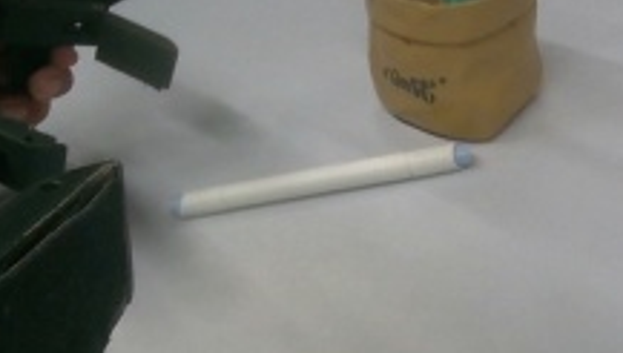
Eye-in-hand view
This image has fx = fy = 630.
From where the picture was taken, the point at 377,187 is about 29 cm away.
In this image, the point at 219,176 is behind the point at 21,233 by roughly 26 cm.
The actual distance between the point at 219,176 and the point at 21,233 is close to 26 cm.
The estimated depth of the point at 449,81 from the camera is 27 cm.
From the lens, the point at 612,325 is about 21 cm away.
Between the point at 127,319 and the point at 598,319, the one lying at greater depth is the point at 127,319.
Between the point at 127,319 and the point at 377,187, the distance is 12 cm.
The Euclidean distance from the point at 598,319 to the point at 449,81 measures 12 cm.
